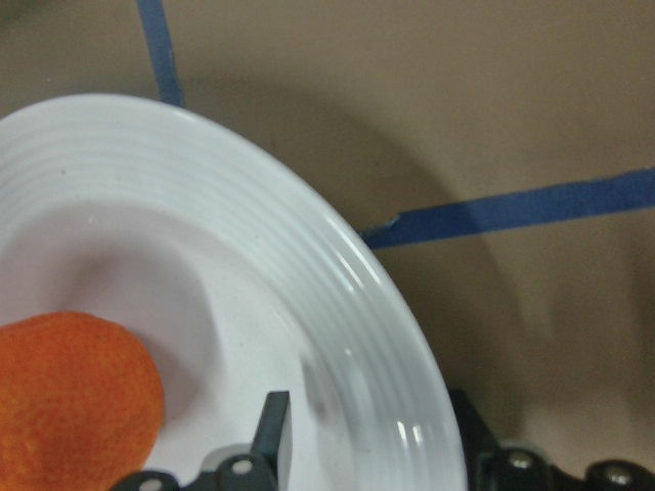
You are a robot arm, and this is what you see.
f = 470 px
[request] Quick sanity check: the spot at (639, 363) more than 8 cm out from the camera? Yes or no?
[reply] yes
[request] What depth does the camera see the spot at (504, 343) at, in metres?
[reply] 0.138 m
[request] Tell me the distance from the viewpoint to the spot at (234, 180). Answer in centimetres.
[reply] 12.5 cm
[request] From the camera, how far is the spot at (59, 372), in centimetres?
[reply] 14.3 cm
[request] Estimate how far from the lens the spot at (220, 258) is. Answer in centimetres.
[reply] 14.9 cm
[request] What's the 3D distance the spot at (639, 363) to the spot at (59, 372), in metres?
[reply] 0.166 m
